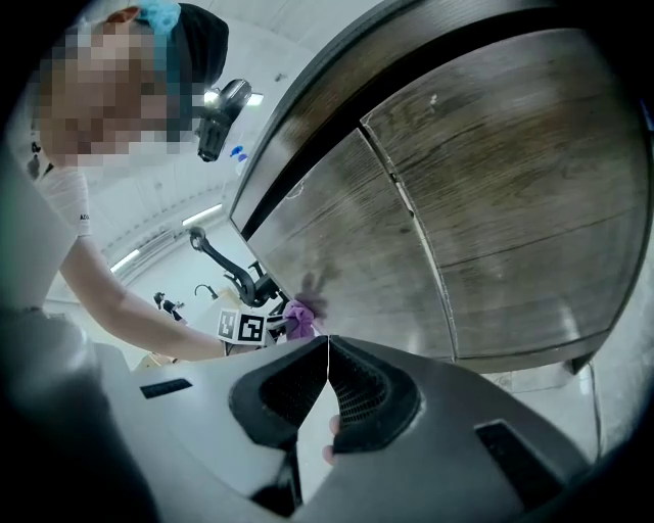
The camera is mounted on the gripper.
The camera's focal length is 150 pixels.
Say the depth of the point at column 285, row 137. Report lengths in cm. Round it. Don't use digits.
seventeen centimetres
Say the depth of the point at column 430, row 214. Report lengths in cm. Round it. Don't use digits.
fifteen centimetres
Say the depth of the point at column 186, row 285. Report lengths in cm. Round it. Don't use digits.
three hundred twenty-nine centimetres
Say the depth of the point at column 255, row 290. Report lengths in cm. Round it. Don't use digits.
one hundred ten centimetres
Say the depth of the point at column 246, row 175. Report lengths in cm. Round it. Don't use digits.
twenty-five centimetres
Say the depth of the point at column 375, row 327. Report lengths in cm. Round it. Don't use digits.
thirty-two centimetres
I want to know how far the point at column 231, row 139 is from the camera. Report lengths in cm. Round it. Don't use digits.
two hundred thirteen centimetres
